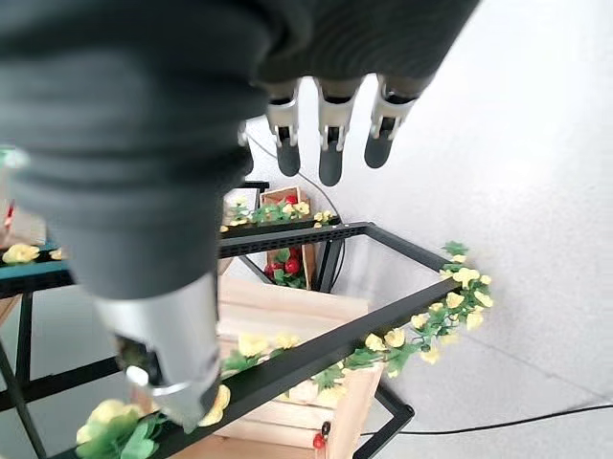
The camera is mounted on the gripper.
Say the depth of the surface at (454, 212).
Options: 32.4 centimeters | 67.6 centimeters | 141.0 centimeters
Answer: 67.6 centimeters
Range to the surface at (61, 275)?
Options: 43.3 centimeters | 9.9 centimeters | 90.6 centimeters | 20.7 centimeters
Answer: 43.3 centimeters
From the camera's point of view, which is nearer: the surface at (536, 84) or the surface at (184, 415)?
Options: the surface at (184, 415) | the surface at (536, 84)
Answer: the surface at (184, 415)
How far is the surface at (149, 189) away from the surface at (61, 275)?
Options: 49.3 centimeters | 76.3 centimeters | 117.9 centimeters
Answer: 49.3 centimeters
